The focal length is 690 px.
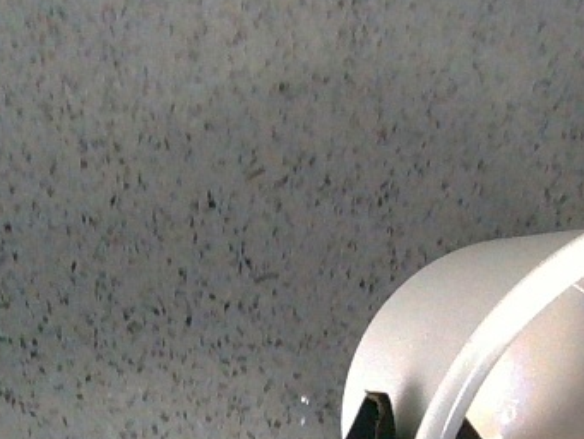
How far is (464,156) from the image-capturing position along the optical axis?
20.2cm

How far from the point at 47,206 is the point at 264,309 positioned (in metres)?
0.070

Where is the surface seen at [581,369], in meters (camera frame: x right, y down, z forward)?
(0.073, 0.038, 0.165)

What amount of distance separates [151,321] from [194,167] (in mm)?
46

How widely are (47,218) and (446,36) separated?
130 mm

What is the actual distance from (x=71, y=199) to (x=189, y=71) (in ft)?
0.169

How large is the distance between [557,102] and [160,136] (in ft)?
0.390

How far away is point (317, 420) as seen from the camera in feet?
0.626

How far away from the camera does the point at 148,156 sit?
8.11 inches

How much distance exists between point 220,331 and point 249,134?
5.8cm

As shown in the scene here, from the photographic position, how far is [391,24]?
211mm

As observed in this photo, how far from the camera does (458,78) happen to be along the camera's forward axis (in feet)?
0.677

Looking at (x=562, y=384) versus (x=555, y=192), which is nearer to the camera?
(x=562, y=384)

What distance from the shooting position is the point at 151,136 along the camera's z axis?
0.679ft

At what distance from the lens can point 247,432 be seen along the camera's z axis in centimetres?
19.1

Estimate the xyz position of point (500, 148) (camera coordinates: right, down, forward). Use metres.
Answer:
(0.062, -0.021, 0.202)

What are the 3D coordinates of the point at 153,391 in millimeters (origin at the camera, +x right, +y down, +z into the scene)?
(-39, 49, 194)

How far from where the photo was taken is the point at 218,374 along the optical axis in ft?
0.636

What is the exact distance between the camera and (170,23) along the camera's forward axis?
0.214 m

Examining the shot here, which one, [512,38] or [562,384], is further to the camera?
[512,38]
